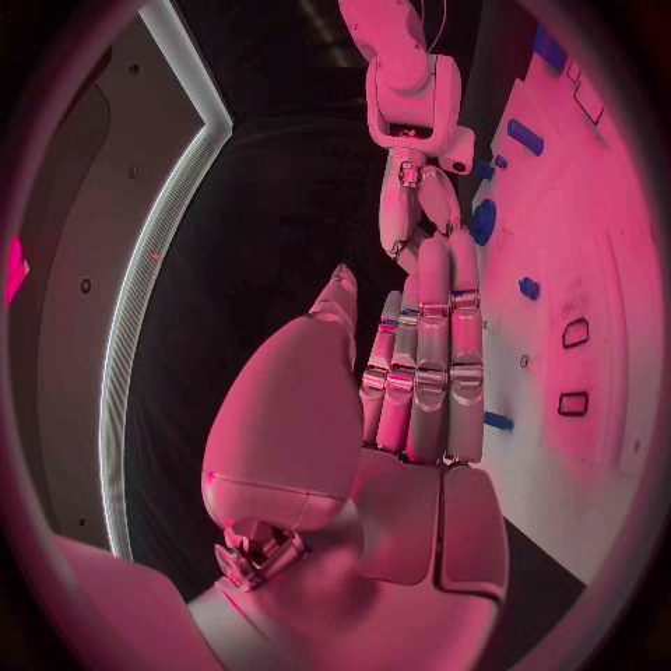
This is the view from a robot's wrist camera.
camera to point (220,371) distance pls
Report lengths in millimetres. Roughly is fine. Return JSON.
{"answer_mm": 735}
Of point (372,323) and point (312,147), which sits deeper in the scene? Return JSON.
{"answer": "point (312,147)"}
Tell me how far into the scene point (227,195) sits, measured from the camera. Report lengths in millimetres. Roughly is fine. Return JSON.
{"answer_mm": 886}
